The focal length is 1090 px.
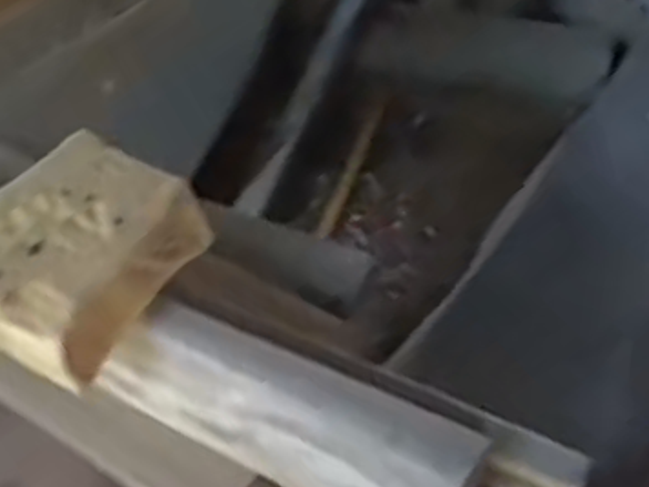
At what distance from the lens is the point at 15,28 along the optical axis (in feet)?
6.619

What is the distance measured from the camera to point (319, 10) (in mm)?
2003

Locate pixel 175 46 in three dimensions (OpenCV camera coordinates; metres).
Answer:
(-0.254, -0.337, 1.842)

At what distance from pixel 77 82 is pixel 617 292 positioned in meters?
1.009

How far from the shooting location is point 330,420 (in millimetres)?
537

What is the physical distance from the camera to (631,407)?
5.192 feet

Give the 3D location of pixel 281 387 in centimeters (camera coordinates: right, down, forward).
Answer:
(-2.2, 7.1, 54.6)

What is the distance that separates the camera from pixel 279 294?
0.662 metres

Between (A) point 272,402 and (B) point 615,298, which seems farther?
(B) point 615,298

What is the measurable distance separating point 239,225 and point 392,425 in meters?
0.217

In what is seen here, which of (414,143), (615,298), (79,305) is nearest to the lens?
(79,305)

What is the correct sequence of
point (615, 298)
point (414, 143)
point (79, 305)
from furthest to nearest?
point (414, 143) > point (615, 298) > point (79, 305)

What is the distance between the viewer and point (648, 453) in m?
1.446

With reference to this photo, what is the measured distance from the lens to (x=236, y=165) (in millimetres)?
1817

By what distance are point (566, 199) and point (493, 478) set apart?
1.004 m

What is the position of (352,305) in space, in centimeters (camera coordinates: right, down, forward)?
(1.6, 3.7, 67.0)

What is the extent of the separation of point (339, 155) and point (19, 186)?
4.230ft

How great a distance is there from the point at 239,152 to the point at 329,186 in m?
0.164

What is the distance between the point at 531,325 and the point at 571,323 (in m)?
0.053

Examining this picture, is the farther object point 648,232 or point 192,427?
point 648,232

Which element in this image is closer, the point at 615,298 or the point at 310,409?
the point at 310,409

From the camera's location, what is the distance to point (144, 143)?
194.3 cm

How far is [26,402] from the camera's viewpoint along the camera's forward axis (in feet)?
1.932
